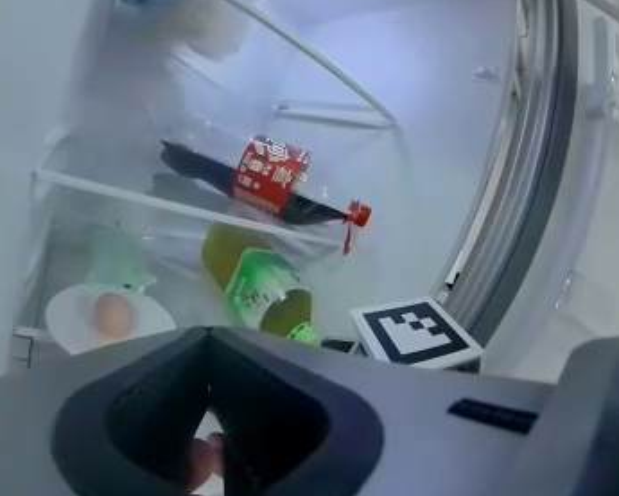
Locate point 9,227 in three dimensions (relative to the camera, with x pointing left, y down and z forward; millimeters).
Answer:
(186, -4, 104)

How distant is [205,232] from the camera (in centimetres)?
55.9

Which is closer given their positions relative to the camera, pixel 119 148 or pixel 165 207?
pixel 165 207

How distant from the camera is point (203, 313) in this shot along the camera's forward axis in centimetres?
40.3

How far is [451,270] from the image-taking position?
343mm

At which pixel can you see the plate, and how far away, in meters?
(70, 320), 0.211 meters

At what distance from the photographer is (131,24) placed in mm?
281

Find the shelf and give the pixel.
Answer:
(160, 207)

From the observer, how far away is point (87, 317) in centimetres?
22.5

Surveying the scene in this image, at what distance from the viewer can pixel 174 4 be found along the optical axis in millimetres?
214

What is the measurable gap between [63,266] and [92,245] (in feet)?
0.219

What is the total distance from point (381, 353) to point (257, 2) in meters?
0.427

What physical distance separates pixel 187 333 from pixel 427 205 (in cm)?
34.2

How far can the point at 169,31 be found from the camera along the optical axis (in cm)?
26.5

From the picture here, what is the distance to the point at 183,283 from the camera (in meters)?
0.439

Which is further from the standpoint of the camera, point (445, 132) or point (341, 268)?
point (341, 268)

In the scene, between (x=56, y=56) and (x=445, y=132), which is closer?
(x=56, y=56)

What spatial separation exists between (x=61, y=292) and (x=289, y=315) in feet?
0.974

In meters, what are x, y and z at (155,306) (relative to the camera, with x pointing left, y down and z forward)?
(0.194, 0.085, 0.317)
